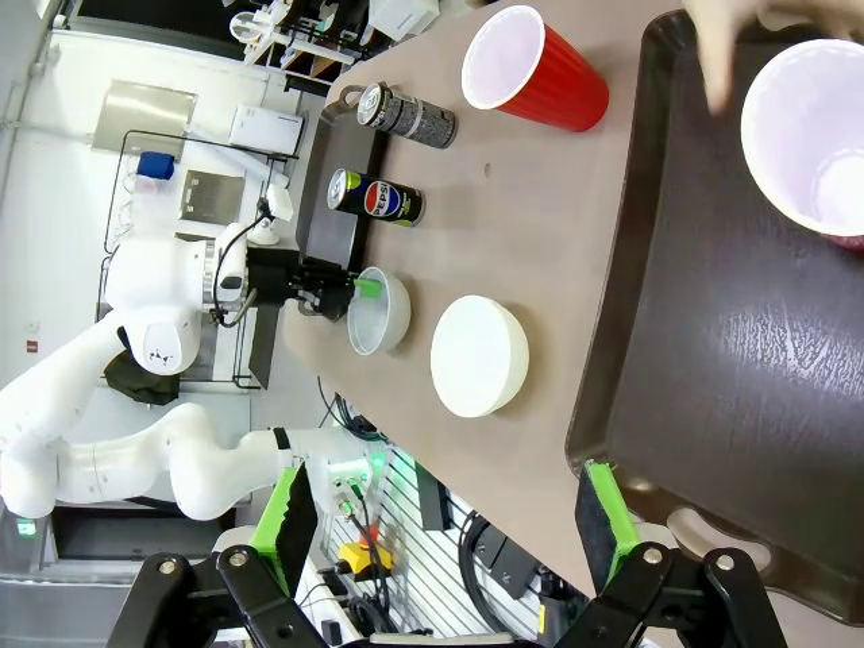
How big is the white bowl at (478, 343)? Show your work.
Physical span ≈ 10.8 cm
Edge pixels: (479, 296), (479, 416)
Span in pixels = 416 − 296 = 120 px
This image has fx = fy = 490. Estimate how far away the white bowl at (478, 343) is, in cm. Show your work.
Distance from the camera = focal length × physical span / span in pixels = 490 × 10.8 / 120 = 44.1 cm
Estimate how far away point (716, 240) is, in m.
0.302
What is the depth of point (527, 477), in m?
0.440
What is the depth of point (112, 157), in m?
3.001
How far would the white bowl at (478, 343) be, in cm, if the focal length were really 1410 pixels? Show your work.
Distance from the camera = focal length × physical span / span in pixels = 1410 × 10.8 / 120 = 126.9 cm
